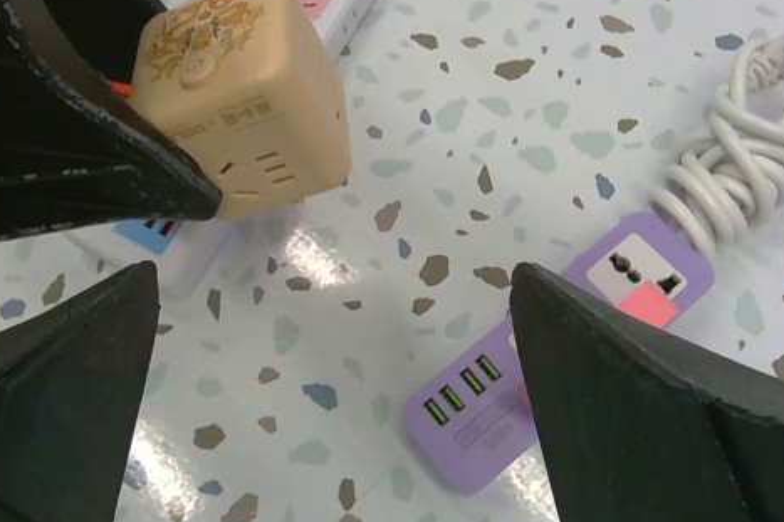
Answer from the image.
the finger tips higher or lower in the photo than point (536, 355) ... Higher.
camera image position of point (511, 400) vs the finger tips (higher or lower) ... Lower.
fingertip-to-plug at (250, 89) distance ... 7 centimetres.
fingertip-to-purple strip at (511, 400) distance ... 18 centimetres.
